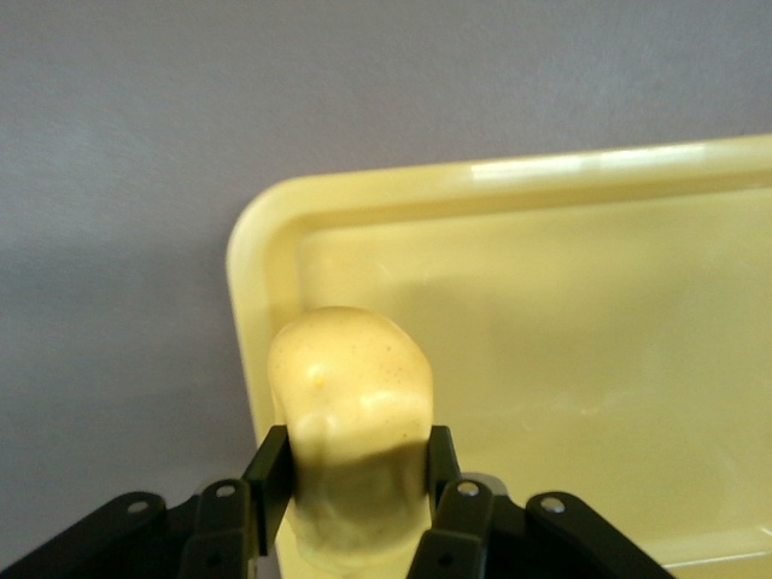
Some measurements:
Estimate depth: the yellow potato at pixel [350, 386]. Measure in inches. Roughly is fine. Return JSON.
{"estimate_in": 5}

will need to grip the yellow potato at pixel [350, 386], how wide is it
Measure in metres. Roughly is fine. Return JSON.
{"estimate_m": 0.04}

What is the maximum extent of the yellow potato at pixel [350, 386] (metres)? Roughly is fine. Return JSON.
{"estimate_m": 0.08}

